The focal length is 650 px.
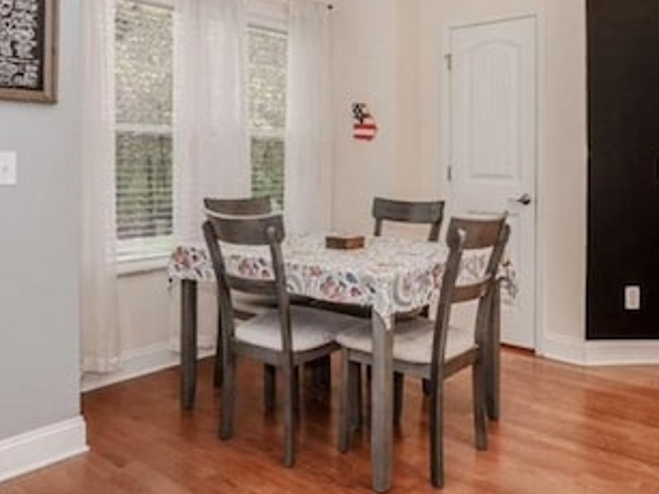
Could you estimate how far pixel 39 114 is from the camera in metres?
2.41

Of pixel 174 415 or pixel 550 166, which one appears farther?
pixel 550 166

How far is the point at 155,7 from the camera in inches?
138

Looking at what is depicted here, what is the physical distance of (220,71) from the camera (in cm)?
375

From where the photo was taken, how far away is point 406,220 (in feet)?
11.6

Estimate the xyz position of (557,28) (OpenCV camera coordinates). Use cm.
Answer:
(138, -133, 377)

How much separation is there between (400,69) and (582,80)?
1158mm

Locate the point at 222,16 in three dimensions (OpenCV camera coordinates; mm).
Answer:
(-636, -1376, 3724)

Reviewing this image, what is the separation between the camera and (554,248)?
3959 millimetres

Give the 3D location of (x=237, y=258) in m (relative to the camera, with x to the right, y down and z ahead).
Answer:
(-0.38, 0.04, 2.71)

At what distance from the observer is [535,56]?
12.7ft

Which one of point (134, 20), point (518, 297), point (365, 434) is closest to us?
point (365, 434)

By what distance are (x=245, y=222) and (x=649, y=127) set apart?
2548 millimetres

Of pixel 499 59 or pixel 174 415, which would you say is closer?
pixel 174 415

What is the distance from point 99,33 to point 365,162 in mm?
1922

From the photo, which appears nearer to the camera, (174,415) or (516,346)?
(174,415)

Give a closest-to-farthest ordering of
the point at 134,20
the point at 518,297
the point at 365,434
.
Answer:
the point at 365,434 → the point at 134,20 → the point at 518,297

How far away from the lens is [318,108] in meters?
4.37

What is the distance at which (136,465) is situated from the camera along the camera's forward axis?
2.59 m

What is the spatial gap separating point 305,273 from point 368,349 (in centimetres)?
37

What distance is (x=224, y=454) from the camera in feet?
8.80

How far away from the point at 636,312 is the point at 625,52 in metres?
1.51

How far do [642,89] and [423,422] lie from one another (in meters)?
2.28
